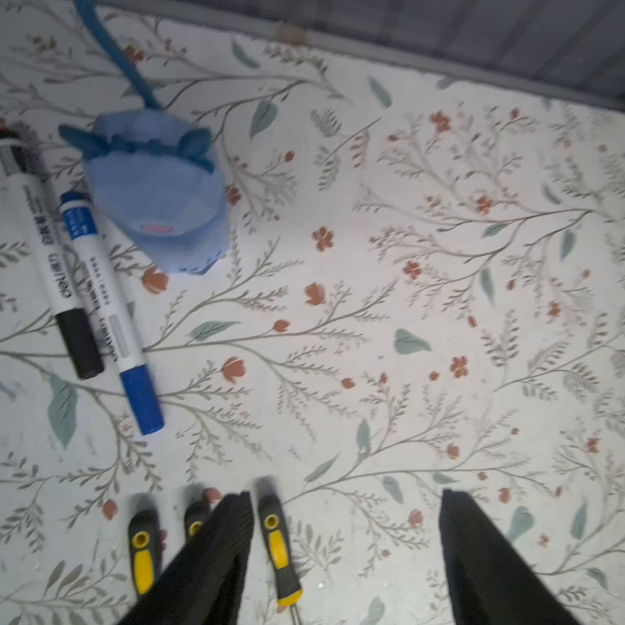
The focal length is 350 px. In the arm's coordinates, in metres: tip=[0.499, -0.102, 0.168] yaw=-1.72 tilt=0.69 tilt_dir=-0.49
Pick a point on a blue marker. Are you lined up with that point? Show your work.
Blue marker: pixel (110, 313)
Going straight down, the gripper lands at: (284, 432)
Gap right in the picture: about -0.103 m
Gap up in the picture: about 0.068 m
Picture right, in the arm's axes = (cos(yaw), sin(yaw)) = (cos(-1.72), sin(-1.72)) = (-0.149, -0.989)
Picture up, in the arm's axes = (-sin(yaw), cos(yaw)) = (0.989, -0.149)
Move = gap right * picture right + gap up * picture up = -0.103 * (-0.149, -0.989) + 0.068 * (0.989, -0.149) = (0.083, 0.092) m
New position = tip + move = (0.499, -0.102) + (0.083, 0.092) = (0.582, -0.010) m
Length of the move = sqrt(0.083^2 + 0.092^2) = 0.124 m
Lined up (within 0.02 m)? 0.124 >= 0.02, so no
